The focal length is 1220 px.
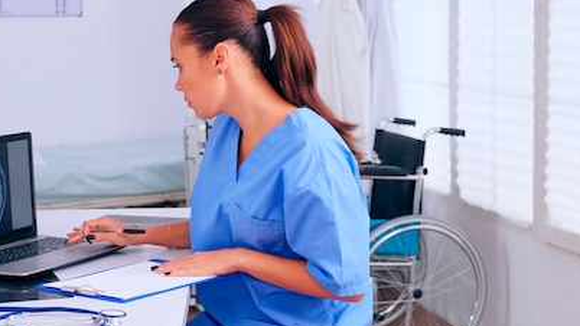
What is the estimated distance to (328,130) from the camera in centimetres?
221

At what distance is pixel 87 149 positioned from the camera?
5.09m

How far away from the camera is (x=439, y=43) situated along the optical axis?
14.4 ft

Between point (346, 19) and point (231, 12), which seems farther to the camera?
point (346, 19)

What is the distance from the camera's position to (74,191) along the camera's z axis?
174 inches

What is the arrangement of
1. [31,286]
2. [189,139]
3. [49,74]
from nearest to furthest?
[31,286] → [189,139] → [49,74]

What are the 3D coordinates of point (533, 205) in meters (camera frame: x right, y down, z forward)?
(0.73, 0.13, 3.67)

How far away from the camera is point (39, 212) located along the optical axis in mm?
2832

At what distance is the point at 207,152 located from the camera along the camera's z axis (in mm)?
2362

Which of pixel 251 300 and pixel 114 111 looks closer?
pixel 251 300

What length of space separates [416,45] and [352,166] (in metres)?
2.44

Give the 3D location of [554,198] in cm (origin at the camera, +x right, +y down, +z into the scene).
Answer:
(75, 10, 349)

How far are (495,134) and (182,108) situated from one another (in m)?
1.90

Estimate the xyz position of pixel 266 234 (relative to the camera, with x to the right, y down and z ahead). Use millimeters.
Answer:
(-42, 125, 2147)

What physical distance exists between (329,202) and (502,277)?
198cm

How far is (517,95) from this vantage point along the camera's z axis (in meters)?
3.77

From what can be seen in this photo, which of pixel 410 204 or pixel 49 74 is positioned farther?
pixel 49 74

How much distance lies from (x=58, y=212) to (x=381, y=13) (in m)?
2.02

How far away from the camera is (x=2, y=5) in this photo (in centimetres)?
517

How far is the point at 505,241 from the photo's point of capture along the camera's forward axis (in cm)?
388

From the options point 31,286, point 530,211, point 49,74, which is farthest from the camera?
point 49,74

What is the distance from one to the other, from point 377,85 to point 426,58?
0.69 feet

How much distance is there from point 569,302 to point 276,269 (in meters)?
1.65
